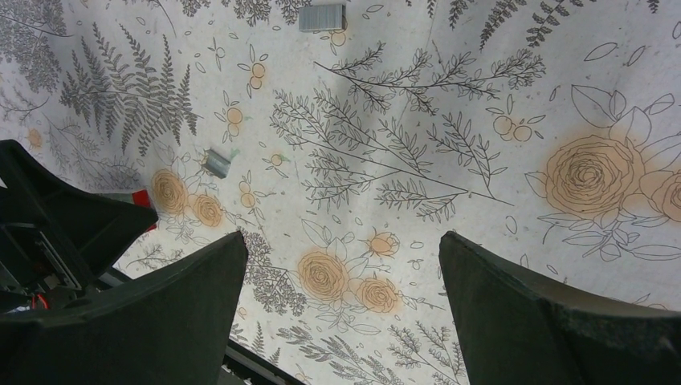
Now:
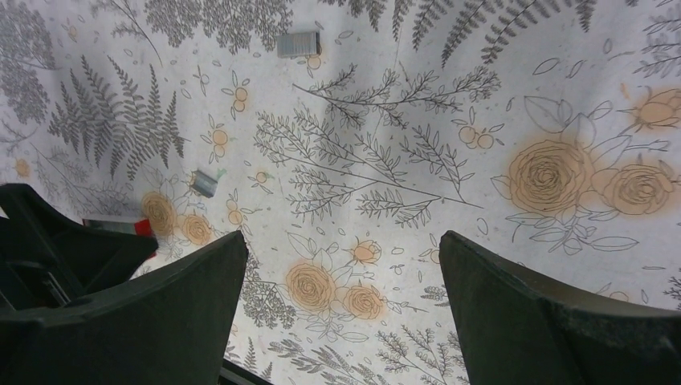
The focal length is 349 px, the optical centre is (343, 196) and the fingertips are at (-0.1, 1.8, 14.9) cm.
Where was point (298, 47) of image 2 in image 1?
[322, 20]
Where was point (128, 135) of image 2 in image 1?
[140, 109]
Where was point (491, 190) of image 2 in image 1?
[525, 187]
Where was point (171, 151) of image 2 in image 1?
[183, 127]
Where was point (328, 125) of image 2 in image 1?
[350, 108]
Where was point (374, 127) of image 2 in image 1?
[400, 112]
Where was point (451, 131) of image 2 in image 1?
[485, 121]
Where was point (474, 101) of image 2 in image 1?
[513, 88]
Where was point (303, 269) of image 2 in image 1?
[316, 258]
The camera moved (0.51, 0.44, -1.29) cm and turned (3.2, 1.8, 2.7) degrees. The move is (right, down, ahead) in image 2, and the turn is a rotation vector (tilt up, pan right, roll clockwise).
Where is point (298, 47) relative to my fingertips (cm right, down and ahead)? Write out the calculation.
Match in image 1: (322, 20)
Lens distortion: small
Without the rotation = (322, 20) rotated by (-3.2, -1.8, -2.7) degrees = (304, 45)
Shift in x = 304 - 298 = 6 px, too small to triangulate
Depth: about 20.9 cm
Right of the camera = (x - centre x) * depth / focal length = (298 - 343) * 20.9 / 349 = -2.7 cm
Down from the camera = (y - centre y) * depth / focal length = (47 - 196) * 20.9 / 349 = -8.9 cm
Offset = (right, down, depth) - fingertips = (-2.7, -8.9, 20.9) - (-0.1, 1.8, 14.9) = (-2.6, -10.7, 6.0) cm
Between the fingers? no
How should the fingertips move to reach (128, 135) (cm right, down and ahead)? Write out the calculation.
Match in image 1: (140, 109)
Lens distortion: small
Without the rotation = (140, 109) rotated by (-3.2, -1.8, -2.7) degrees = (124, 138)
Shift in x = 124 - 128 = -4 px, too small to triangulate
Depth: about 28.3 cm
Right of the camera: about -17.7 cm
Down from the camera: about -5.0 cm
Offset = (right, down, depth) - fingertips = (-17.7, -5.0, 28.3) - (-0.1, 1.8, 14.9) = (-17.6, -6.8, 13.4) cm
Between the fingers? no
